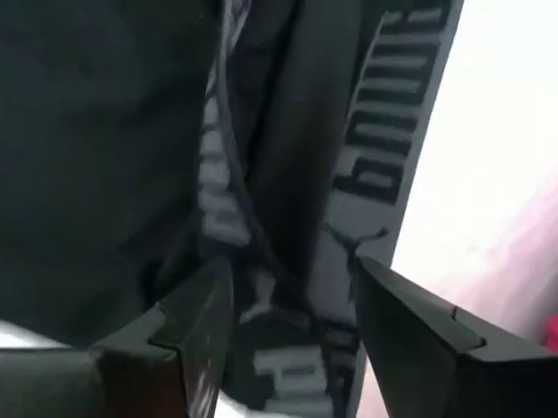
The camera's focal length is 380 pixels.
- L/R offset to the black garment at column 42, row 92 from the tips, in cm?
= left: 8.1
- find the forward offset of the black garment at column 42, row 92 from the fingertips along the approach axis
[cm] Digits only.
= 3.3
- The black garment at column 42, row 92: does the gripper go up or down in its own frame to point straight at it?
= up
